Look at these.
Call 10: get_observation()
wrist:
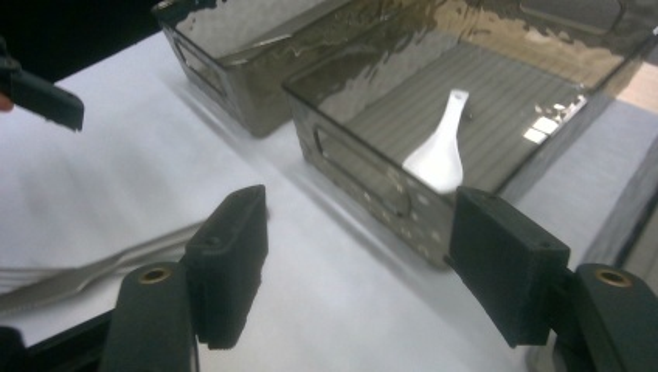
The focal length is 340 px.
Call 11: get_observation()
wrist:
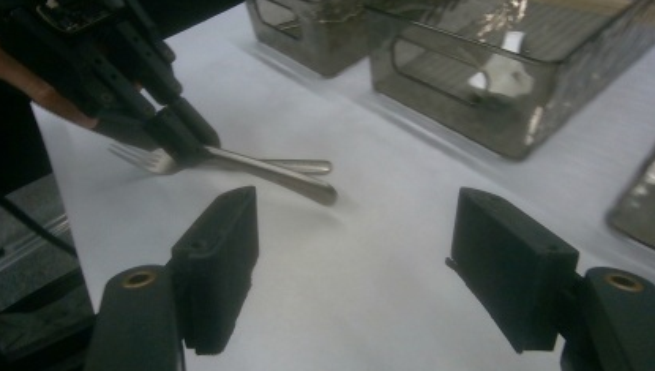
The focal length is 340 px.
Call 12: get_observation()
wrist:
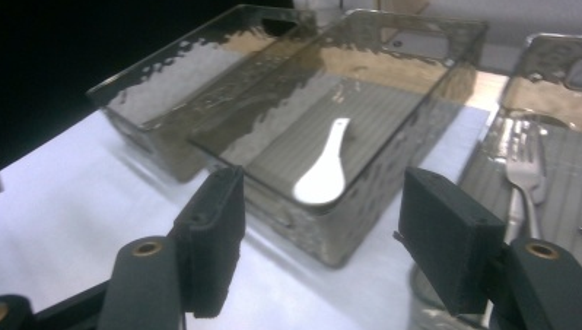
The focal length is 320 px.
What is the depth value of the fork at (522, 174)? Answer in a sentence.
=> The camera sees the fork at (522, 174) at a depth of 26.0 cm.
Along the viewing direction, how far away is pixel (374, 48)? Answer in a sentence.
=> The camera's distance to pixel (374, 48) comes out to 39.0 cm.
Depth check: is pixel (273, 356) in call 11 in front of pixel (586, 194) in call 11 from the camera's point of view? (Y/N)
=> Y
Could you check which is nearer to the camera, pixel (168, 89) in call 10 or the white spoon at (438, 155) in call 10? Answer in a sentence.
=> Between pixel (168, 89) in call 10 and the white spoon at (438, 155) in call 10, the one closer to the camera is the white spoon at (438, 155) in call 10.
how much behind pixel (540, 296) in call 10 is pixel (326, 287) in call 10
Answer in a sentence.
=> From the viewpoint, pixel (326, 287) in call 10 is farther than pixel (540, 296) in call 10 by approximately 15.1 cm.
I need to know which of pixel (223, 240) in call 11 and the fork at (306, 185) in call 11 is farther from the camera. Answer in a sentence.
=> Measured from the camera, the farther of pixel (223, 240) in call 11 and the fork at (306, 185) in call 11 is the fork at (306, 185) in call 11.
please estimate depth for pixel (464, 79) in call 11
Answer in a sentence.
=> The range from the camera to pixel (464, 79) in call 11 is 23.0 cm.
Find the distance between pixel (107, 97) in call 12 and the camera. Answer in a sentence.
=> From the lens, pixel (107, 97) in call 12 is about 38.1 cm away.
